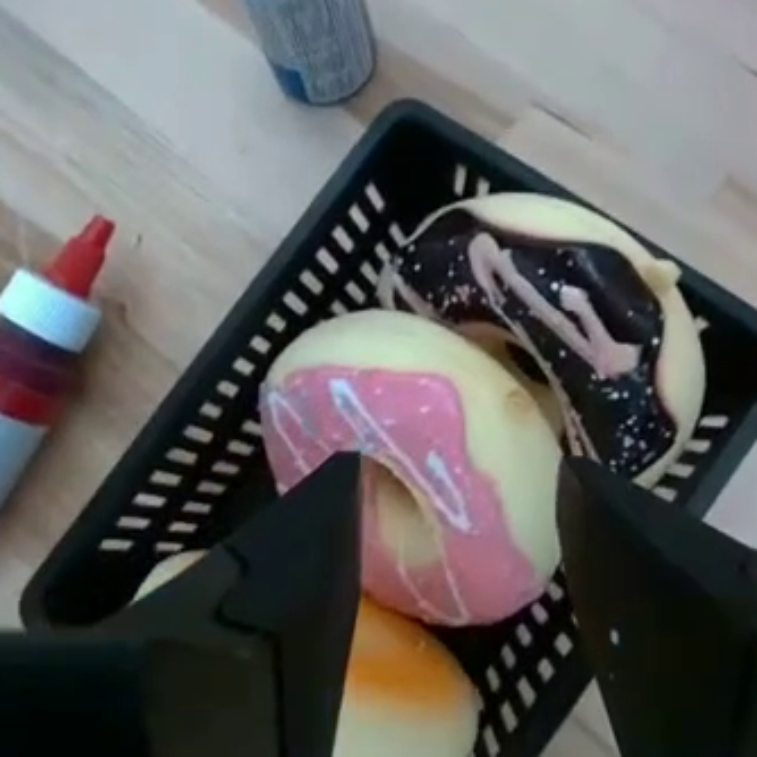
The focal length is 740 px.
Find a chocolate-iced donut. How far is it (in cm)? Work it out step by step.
Location: (515, 264)
Opposite edges: (439, 214), (697, 416)
Apparent size = √((697 − 439)² + (416 − 214)²) = 328 px
True size ≈ 7.1 cm
Depth = focal length × true size / apparent size = 740 × 7.1 / 328 = 16.0 cm
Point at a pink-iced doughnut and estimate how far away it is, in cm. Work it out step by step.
Location: (388, 390)
Opposite edges: (312, 329), (535, 597)
Apparent size = √((535 − 312)² + (597 − 329)²) = 349 px
True size ≈ 7.7 cm
Depth = focal length × true size / apparent size = 740 × 7.7 / 349 = 16.3 cm
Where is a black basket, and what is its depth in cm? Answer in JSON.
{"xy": [189, 483], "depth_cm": 19.3}
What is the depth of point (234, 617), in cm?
6.1
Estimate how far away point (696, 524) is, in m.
0.082
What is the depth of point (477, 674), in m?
0.175
